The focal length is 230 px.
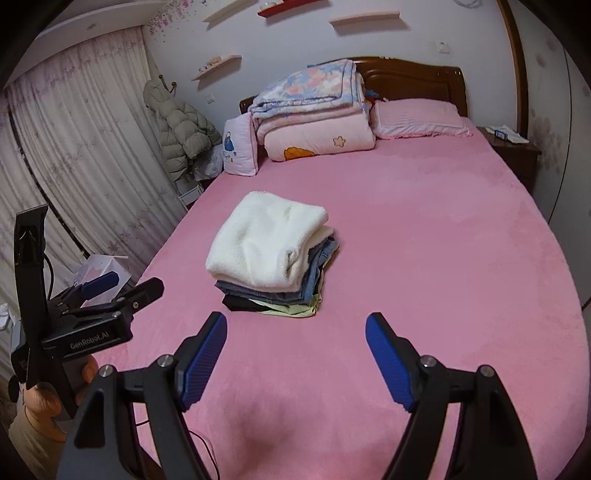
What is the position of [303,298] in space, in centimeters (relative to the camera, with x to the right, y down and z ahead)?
(1.5, 10.2, 52.0)

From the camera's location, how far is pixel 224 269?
0.538m

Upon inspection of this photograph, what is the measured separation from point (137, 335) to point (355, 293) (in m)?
0.780

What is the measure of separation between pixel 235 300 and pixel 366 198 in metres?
0.575

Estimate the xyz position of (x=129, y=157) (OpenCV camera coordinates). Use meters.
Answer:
(-1.452, -0.842, 1.427)

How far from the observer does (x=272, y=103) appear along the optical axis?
103.0cm

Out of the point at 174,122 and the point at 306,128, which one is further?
the point at 174,122

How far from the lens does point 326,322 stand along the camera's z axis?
509 millimetres

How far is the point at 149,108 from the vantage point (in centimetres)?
132.2

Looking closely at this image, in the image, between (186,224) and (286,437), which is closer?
(286,437)

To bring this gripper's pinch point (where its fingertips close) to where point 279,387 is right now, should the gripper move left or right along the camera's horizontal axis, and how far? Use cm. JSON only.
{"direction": "left", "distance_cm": 3.9}

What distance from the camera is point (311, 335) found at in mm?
498

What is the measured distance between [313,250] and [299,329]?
201 mm

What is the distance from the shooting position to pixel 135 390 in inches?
2.37

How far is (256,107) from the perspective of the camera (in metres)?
1.065

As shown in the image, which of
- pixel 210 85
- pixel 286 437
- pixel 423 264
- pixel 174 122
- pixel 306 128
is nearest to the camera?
pixel 286 437

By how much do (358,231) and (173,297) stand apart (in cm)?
69.1

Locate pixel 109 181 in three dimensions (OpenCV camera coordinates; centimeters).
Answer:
(-152.3, -59.1, 129.4)

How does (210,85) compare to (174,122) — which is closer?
(174,122)

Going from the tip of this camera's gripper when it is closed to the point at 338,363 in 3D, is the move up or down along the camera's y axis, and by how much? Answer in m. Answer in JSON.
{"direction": "down", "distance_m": 0.193}

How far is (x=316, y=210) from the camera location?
1.904 ft

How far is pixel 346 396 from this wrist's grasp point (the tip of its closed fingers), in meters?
0.358

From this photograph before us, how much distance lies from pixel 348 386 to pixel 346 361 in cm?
5.7

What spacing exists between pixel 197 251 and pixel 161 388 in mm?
910

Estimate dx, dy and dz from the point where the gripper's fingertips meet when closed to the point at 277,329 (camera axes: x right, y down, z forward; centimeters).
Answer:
(-4.9, 14.8, 40.6)

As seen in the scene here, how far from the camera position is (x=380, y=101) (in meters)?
1.226

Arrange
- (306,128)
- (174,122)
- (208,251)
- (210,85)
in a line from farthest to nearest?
(210,85)
(174,122)
(306,128)
(208,251)
